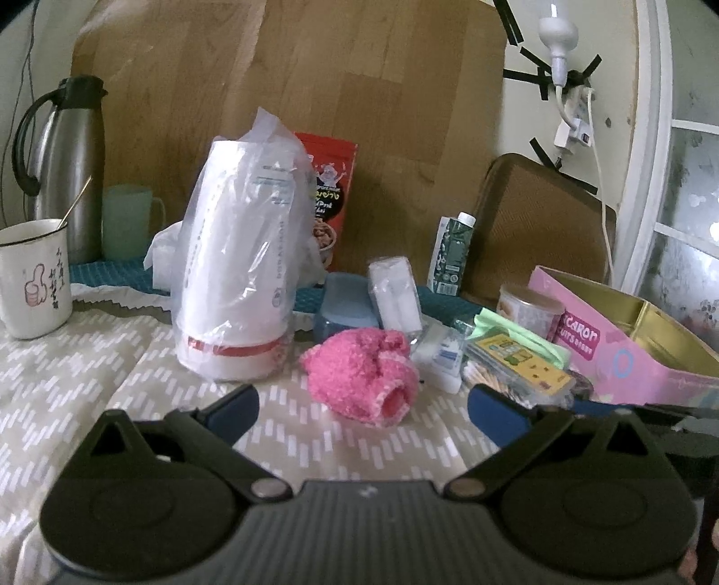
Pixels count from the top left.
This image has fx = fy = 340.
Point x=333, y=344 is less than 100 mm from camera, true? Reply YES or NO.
NO.

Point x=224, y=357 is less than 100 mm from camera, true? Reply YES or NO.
NO.

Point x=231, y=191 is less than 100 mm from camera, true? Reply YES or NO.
NO.

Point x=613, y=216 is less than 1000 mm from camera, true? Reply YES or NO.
YES.

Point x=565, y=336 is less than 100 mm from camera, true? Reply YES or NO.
NO.

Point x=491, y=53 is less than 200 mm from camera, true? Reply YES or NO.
NO.

